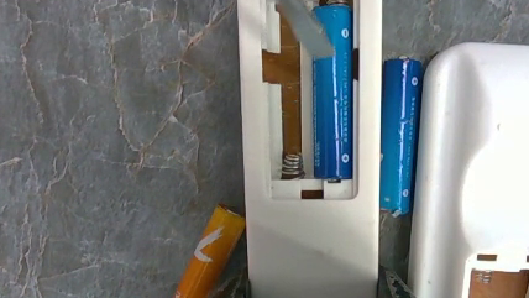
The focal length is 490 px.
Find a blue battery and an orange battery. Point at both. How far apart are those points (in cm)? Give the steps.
Blue battery: pixel (399, 71), depth ≈ 13.1 cm
Orange battery: pixel (224, 230), depth ≈ 13.9 cm
Offset across the image ≈ 6.5 cm
Depth offset = 13.9 − 13.1 = 0.8 cm
Distance = √(offset across the image² + depth offset²) = √(6.5² + 0.8²) = 6.5 cm
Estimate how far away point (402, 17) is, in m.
0.137
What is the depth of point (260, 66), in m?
0.119
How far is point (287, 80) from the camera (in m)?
0.123
